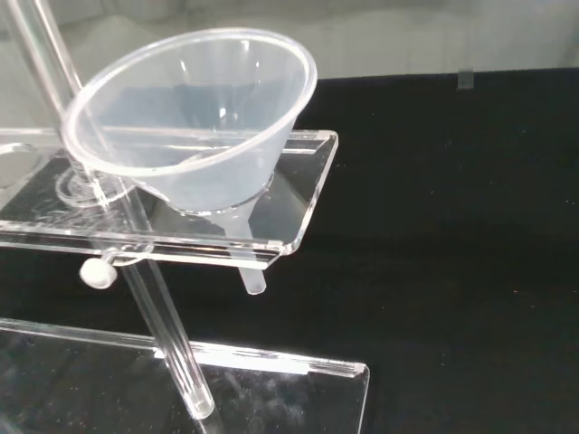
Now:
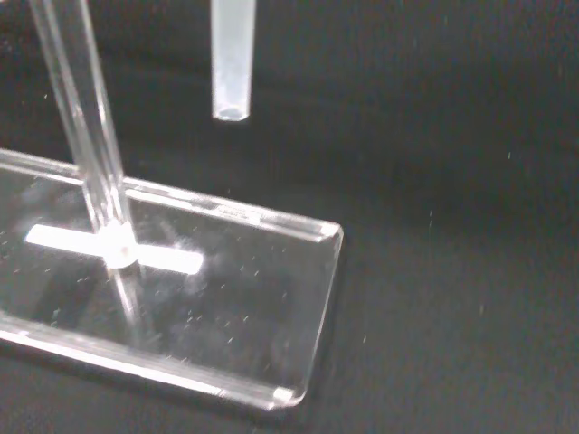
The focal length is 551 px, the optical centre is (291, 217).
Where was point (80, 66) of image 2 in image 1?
[152, 302]
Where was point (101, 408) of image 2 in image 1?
out of view
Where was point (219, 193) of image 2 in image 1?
[272, 345]
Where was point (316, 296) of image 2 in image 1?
[350, 429]
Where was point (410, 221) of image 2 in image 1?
[427, 350]
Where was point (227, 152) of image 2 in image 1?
[277, 308]
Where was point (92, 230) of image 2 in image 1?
[180, 390]
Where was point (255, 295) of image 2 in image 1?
[302, 433]
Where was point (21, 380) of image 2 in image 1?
out of view
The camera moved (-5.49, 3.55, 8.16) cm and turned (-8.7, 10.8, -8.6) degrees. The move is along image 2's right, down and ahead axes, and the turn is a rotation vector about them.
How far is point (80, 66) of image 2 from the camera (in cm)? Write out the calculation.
Match in image 1: (152, 302)
Lens distortion: small
Corrected for the turn = (152, 302) rotated by (8.7, -10.8, 8.6) degrees = (31, 190)
Parallax in y = 190 − 66 = 124 px
Pixels from centre = 190 − 217 = -27 px
Depth = (focal length × move down − pixels from centre × move ahead) / parallax = (551 × 3.55 − (-27) × 8.16) / 124 = (1956.05 − (-220.32)) / 124 = 2176.37 / 124 = 17.6 cm
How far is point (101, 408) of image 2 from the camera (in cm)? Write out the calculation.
Match in image 1: out of view, so can't triangulate
Estimated depth ≈ 21.8 cm
